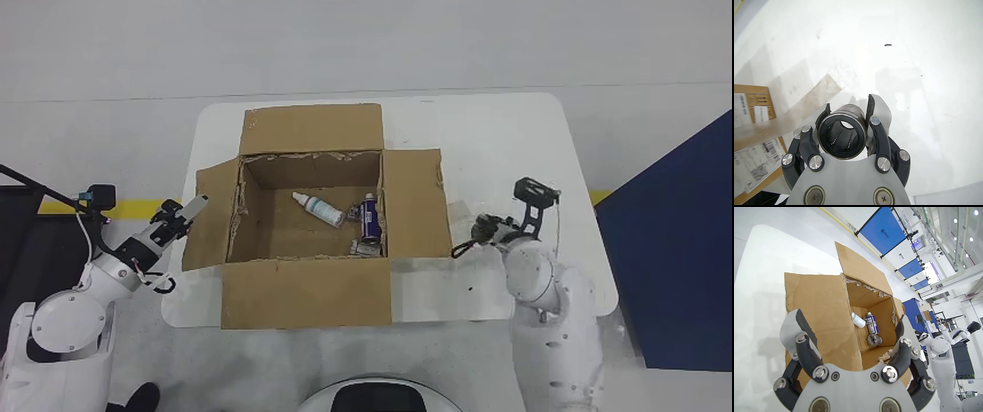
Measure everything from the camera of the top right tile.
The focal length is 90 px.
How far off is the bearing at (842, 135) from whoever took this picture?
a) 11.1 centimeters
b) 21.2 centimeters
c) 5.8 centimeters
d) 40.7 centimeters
a
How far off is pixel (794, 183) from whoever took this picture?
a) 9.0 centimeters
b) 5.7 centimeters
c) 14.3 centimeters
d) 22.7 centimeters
b
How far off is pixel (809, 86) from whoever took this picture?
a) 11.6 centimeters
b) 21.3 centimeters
b
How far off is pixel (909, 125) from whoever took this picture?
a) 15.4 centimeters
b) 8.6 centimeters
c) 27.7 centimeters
a
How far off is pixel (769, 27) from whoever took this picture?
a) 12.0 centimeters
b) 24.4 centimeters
b
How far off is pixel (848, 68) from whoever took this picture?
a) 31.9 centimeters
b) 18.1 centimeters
b
